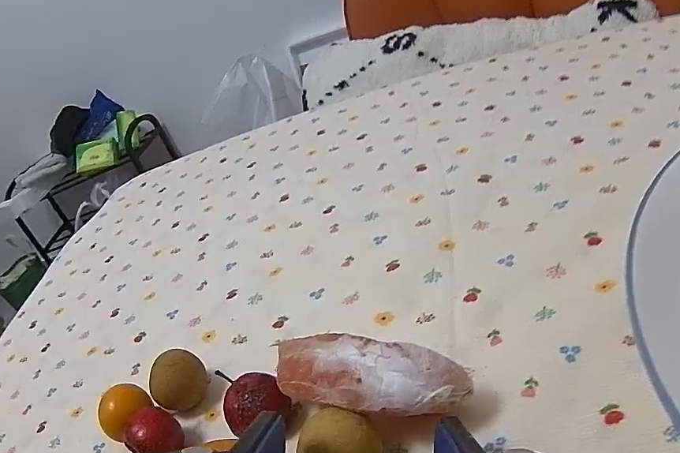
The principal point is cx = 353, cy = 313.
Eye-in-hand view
Measured from the camera, what are the coordinates of the peeled segment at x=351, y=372 along x right, y down, z forward? Please use mm.
(-2, 26, 176)
